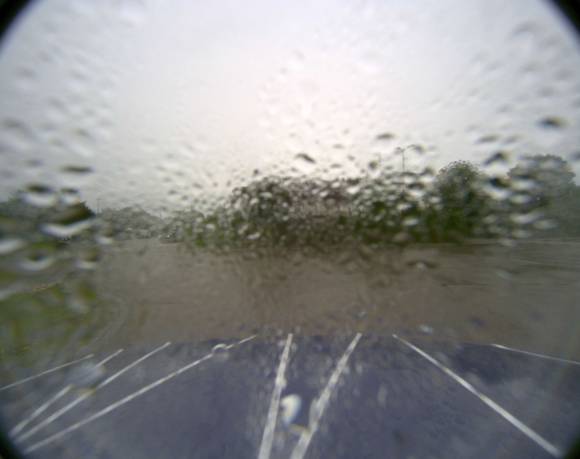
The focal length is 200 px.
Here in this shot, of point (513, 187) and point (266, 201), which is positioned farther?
point (513, 187)

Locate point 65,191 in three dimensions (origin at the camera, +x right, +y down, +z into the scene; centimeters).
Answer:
(-2403, -429, 2165)

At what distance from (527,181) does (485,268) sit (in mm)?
34170

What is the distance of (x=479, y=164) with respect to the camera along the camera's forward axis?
886 inches

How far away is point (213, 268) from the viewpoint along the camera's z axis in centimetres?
958

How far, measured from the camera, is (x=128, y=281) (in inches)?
300

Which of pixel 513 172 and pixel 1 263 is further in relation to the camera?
pixel 513 172

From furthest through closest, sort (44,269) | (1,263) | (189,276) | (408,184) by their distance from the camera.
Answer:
1. (408,184)
2. (1,263)
3. (44,269)
4. (189,276)

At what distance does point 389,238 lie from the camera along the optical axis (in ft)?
59.2

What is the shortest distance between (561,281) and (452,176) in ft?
66.5

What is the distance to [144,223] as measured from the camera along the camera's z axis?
2017 inches

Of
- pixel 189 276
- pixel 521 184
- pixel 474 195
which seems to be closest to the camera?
pixel 189 276

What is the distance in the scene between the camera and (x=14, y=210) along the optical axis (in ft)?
74.2

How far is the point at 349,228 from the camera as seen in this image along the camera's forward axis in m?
18.1

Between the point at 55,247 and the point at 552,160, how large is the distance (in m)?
60.9

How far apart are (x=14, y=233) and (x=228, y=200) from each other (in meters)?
27.1

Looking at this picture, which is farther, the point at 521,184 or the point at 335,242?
the point at 521,184

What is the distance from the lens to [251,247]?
19530 mm

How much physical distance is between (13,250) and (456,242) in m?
41.5

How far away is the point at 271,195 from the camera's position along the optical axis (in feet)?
72.5

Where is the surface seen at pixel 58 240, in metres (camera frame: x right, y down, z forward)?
(-24.59, 0.90, 21.51)

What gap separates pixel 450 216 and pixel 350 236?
8.84 meters

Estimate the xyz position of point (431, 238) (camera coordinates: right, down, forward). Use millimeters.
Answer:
(12329, 571, 17909)
